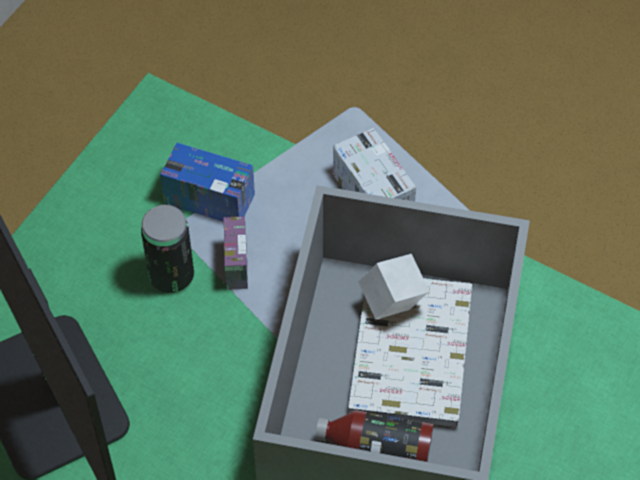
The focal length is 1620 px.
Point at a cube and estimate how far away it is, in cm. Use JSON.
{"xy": [393, 286], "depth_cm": 224.9}
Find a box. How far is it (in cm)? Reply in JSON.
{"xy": [371, 167], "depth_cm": 239.5}
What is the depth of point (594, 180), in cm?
341.2
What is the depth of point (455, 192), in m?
3.396
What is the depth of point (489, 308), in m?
2.348
